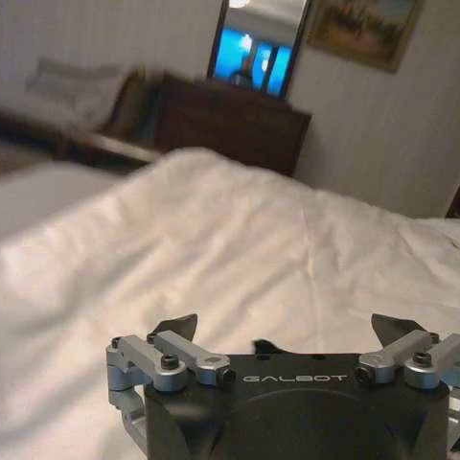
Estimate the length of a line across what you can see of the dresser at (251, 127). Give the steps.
Real size ≈ 109.6 cm
Edge pixels: (160, 110), (303, 138)
Apparent size = sqrt((303 - 160)^2 + (138 - 110)^2) = 146 px
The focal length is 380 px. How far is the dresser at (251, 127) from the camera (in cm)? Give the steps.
Depth = focal length * real size / apparent size = 380 * 109.6 / 146 = 285.3 cm
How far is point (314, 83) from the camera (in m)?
3.194
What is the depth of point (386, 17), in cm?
301.6
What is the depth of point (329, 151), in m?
3.378
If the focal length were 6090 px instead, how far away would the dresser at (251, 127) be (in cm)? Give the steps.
Depth = focal length * real size / apparent size = 6090 * 109.6 / 146 = 4571.7 cm
